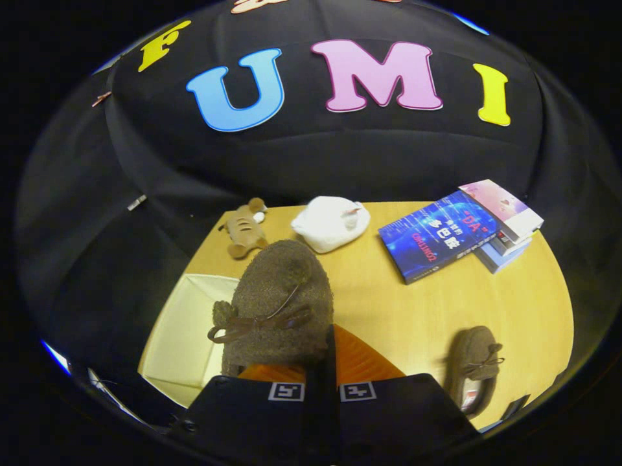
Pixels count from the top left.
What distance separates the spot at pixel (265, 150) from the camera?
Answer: approximately 649 mm
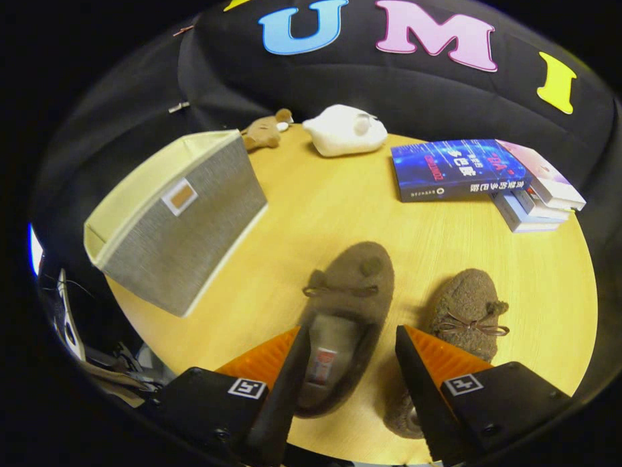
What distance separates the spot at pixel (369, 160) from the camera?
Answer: approximately 473 mm
